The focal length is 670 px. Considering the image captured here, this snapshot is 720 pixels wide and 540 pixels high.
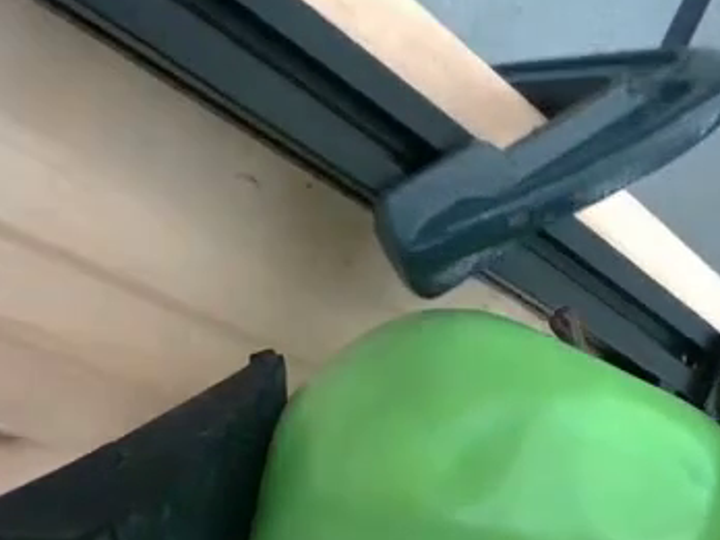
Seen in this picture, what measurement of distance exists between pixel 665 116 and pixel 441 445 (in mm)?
83

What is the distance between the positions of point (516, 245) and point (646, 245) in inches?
2.28

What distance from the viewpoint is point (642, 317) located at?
0.156 metres

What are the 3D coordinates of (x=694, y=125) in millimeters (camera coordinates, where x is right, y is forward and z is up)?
(64, 121, 28)

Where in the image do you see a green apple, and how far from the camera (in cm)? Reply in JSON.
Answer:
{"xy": [516, 481], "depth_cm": 7.3}

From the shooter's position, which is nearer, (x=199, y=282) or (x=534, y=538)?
(x=534, y=538)

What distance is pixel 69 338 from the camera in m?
0.119

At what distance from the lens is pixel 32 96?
11.2 centimetres

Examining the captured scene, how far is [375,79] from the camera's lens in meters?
0.116

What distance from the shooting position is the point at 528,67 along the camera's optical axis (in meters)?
0.155

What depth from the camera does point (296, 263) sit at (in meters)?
0.134

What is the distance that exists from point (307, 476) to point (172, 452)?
0.053 feet

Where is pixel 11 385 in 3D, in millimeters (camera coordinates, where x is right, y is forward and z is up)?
(-56, 116, -19)

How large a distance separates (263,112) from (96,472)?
6.2 cm

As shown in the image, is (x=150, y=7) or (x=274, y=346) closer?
(x=150, y=7)

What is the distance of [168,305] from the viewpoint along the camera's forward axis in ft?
0.410

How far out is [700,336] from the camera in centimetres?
16.3

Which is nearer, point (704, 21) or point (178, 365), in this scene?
point (178, 365)
